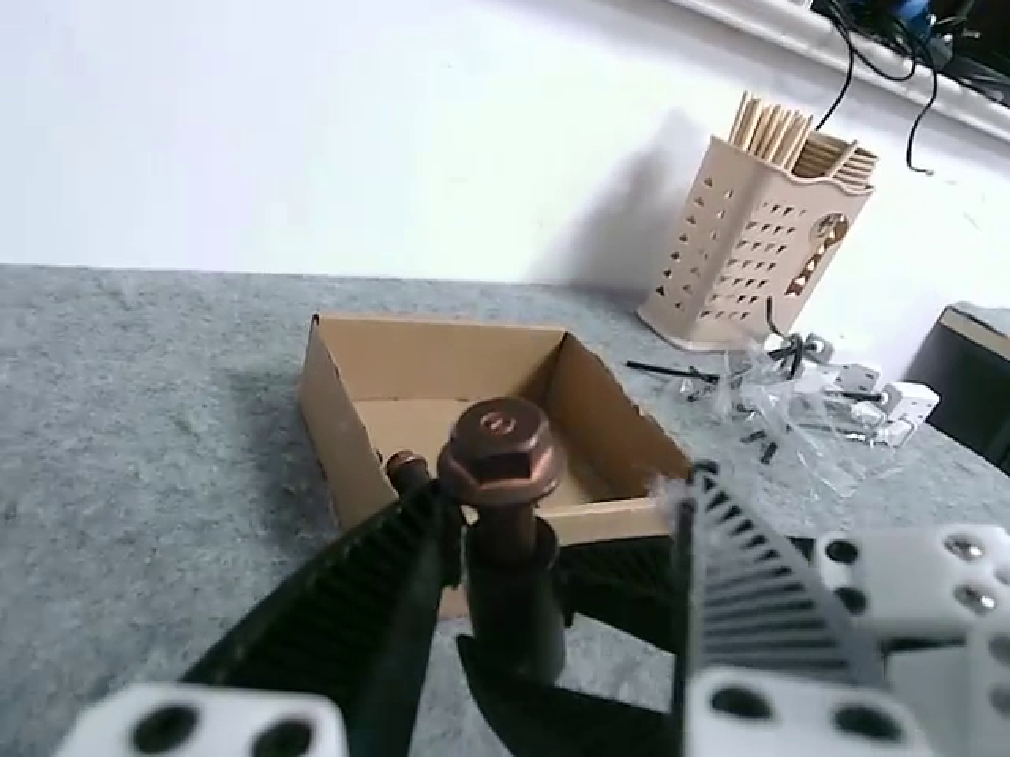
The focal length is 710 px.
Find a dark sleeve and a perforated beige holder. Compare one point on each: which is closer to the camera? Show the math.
Dark sleeve: pixel (516, 609), depth ≈ 12.3 cm
Perforated beige holder: pixel (766, 237), depth ≈ 55.7 cm
Comparison: 12.3 < 55.7
Closer to the camera: dark sleeve
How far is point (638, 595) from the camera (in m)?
0.140
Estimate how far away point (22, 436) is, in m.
0.285
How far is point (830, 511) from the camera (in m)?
0.427
